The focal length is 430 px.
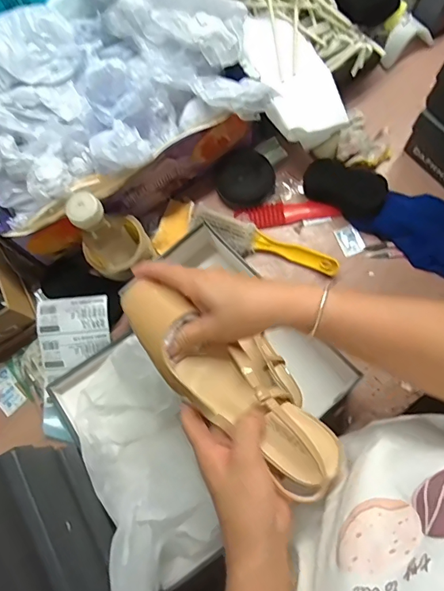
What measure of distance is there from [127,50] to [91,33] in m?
0.050

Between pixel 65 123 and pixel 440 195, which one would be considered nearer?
pixel 65 123

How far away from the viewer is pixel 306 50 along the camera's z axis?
2.114 feet

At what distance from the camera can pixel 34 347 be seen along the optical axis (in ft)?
2.093

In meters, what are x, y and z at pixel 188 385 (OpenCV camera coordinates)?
(-0.031, 0.081, 0.393)

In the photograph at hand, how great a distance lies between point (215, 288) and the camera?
37.5 cm

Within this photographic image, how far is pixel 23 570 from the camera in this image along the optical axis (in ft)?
1.222

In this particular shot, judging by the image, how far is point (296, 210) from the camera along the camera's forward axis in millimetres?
679

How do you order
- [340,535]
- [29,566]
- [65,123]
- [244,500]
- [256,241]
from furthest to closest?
[256,241] > [65,123] > [29,566] > [244,500] > [340,535]

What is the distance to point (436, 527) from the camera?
24.3 cm

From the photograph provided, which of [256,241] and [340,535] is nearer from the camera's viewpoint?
[340,535]

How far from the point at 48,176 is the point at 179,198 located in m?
0.219

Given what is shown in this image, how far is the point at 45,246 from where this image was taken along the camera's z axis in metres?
0.613

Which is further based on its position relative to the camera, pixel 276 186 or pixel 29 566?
pixel 276 186

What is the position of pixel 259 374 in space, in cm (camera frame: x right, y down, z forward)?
(4.9, 10.3, 56.6)

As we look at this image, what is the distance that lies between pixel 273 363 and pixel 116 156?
325mm

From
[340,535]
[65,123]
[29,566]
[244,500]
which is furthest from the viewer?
[65,123]

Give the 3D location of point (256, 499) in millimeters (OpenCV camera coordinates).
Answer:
(26, 152, 326)

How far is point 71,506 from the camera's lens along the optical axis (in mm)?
487

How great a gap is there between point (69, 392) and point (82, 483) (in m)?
0.139

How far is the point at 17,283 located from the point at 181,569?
1.453ft

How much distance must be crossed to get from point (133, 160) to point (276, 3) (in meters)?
0.362

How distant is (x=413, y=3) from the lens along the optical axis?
0.712 meters
